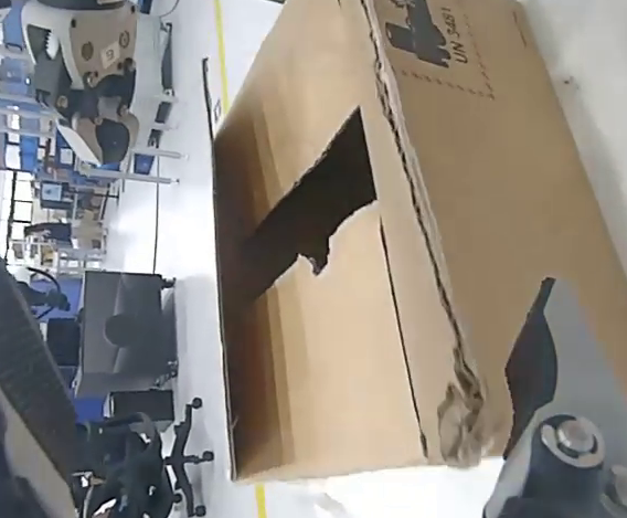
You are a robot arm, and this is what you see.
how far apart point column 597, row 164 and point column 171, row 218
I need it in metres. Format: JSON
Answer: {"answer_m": 4.1}
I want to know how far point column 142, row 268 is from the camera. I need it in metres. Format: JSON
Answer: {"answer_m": 5.1}
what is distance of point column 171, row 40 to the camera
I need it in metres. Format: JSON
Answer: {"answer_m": 4.9}
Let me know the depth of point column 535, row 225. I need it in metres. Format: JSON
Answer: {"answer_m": 0.3}
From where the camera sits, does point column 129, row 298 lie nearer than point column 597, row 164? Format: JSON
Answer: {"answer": false}
